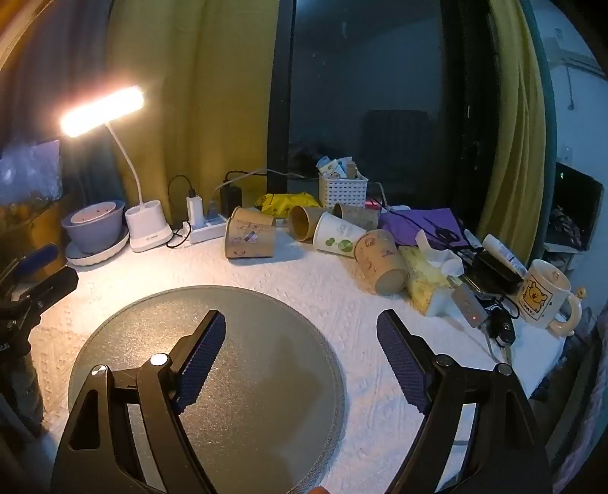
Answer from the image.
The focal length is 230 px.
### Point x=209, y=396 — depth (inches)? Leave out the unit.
6.8

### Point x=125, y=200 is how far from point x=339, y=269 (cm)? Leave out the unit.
49.5

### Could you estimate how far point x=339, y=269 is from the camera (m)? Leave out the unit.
0.380

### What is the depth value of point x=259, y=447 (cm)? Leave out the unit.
13.6

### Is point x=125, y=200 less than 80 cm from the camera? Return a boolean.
True

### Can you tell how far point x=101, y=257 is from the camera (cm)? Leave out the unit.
33.9

